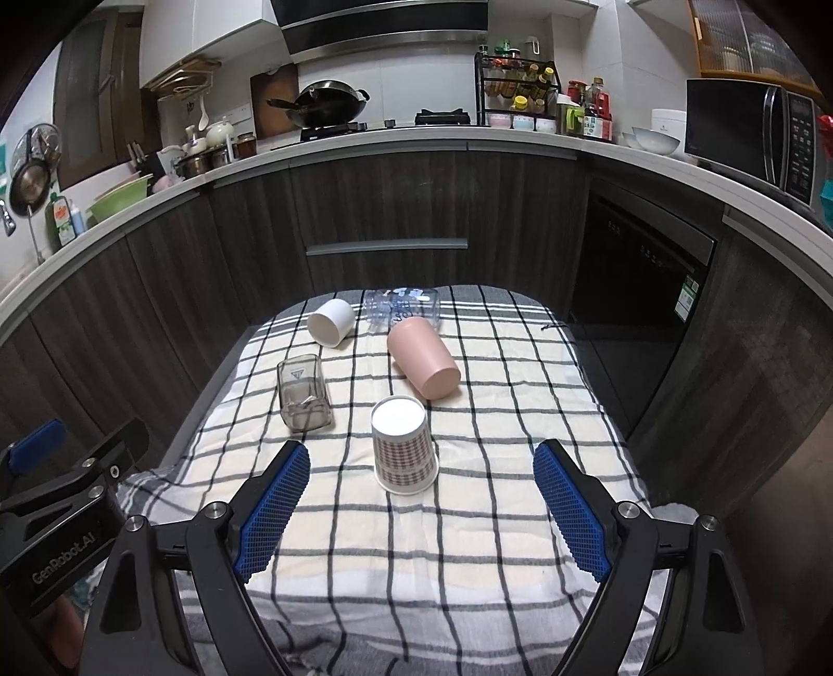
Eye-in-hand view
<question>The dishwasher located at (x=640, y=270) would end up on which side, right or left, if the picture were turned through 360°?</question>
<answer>right</answer>
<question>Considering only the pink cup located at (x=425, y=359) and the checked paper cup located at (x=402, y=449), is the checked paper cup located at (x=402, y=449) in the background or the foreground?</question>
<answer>the foreground</answer>
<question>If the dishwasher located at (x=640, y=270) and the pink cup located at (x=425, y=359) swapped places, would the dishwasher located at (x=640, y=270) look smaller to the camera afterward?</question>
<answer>no</answer>
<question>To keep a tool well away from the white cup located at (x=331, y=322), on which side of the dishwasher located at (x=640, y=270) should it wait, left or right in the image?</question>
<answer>right</answer>
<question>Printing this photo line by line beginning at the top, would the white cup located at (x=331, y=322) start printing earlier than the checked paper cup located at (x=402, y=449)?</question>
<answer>yes</answer>
